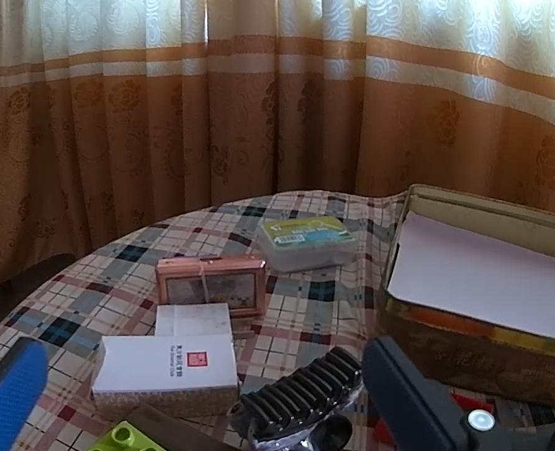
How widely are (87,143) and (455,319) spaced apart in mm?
1026

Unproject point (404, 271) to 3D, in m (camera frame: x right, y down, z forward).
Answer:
(0.110, 0.038, 0.311)

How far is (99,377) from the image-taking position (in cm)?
16.9

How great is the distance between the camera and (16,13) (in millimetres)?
816

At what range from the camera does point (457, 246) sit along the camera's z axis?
1.118 feet

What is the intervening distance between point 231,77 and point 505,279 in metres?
0.54

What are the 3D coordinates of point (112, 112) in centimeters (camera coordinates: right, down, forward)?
(-39.5, -28.3, 83.7)

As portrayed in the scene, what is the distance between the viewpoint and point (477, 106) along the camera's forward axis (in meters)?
0.48

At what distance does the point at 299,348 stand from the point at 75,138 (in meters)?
1.02

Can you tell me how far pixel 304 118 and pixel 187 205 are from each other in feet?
1.09

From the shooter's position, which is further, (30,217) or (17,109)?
(30,217)

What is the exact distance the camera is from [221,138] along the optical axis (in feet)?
2.39

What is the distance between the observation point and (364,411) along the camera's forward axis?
19.5 centimetres

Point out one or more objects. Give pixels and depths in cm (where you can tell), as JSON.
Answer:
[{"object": "white box", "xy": [168, 365], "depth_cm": 18.5}, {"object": "pink framed box", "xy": [212, 281], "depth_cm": 24.6}, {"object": "black comb clip", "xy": [302, 397], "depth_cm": 15.4}, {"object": "clear green-labelled case", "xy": [303, 239]}]

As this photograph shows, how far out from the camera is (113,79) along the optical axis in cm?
80.3

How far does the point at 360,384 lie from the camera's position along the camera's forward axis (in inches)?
6.80

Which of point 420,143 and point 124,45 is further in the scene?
point 124,45

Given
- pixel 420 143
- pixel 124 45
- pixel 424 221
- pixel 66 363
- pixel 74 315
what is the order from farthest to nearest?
pixel 124 45
pixel 420 143
pixel 424 221
pixel 74 315
pixel 66 363
